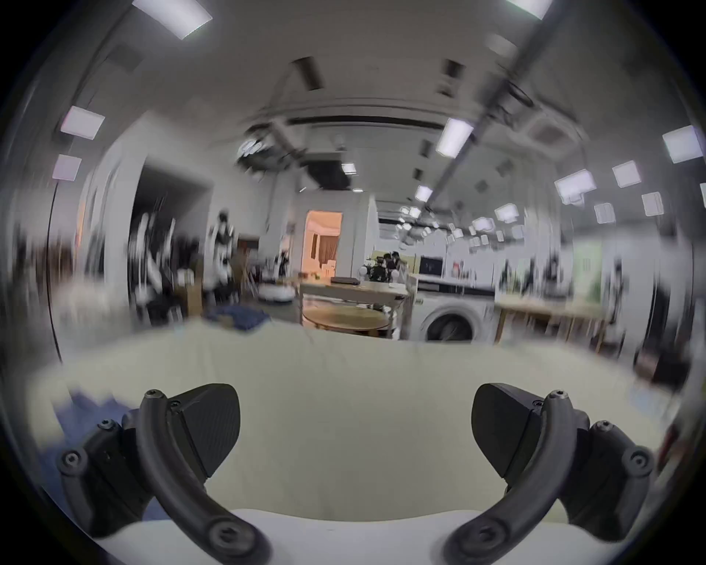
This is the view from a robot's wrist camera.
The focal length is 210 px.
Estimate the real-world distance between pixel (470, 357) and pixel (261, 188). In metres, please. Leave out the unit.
6.48
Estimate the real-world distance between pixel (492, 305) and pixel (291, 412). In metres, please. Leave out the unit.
1.38
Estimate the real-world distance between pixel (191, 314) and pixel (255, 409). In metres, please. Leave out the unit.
2.80
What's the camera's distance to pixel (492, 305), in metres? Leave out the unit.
1.23
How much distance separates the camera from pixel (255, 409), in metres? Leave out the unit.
0.37
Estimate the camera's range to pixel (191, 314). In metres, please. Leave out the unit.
2.30
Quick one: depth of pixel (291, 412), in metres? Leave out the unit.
0.38
